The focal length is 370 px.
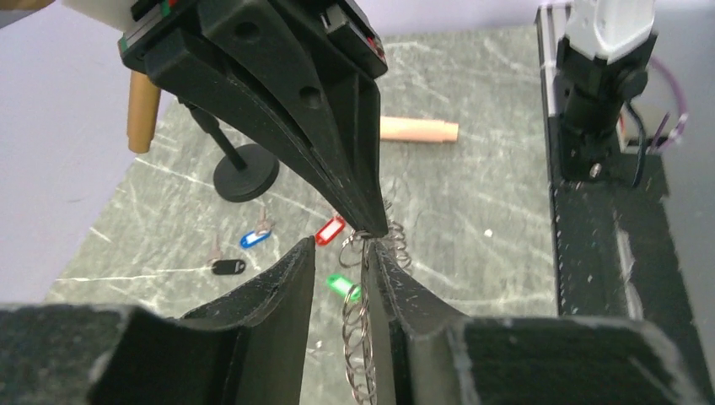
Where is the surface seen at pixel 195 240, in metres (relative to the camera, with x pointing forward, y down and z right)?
(0.547, 0.053, -0.243)

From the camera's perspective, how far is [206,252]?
530mm

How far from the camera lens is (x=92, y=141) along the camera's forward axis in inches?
24.12

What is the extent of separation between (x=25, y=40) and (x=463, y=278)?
0.679 meters

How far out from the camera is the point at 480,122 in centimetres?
55.1

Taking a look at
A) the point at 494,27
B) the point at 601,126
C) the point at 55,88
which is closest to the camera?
the point at 601,126

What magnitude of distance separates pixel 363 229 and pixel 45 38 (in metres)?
0.639

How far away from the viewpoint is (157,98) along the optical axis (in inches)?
17.15

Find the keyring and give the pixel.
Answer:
(358, 338)

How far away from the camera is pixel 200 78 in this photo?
0.127 metres

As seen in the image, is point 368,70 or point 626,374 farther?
point 368,70

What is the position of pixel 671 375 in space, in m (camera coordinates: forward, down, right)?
(0.031, 0.015, 0.027)

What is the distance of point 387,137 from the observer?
557mm

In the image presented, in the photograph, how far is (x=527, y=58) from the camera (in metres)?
0.602

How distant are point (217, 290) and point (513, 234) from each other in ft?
1.288

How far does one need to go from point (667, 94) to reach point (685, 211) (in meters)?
0.194

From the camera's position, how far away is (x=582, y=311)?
381mm

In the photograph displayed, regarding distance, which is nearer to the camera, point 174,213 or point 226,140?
point 226,140
